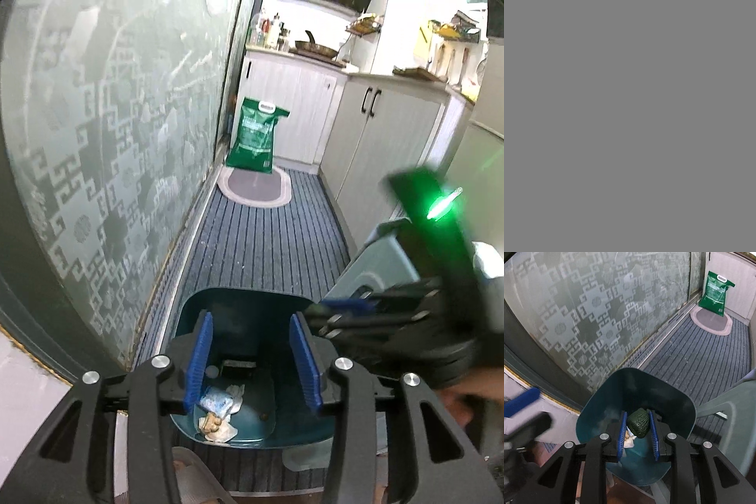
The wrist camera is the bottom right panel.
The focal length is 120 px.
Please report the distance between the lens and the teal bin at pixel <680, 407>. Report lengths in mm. 271 mm
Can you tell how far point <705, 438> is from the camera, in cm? 39.5 cm
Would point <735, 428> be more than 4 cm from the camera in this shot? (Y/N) Y
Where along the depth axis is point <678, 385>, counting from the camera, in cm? 54.5 cm
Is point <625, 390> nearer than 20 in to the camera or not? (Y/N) Y
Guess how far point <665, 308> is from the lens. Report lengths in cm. 51.9 cm
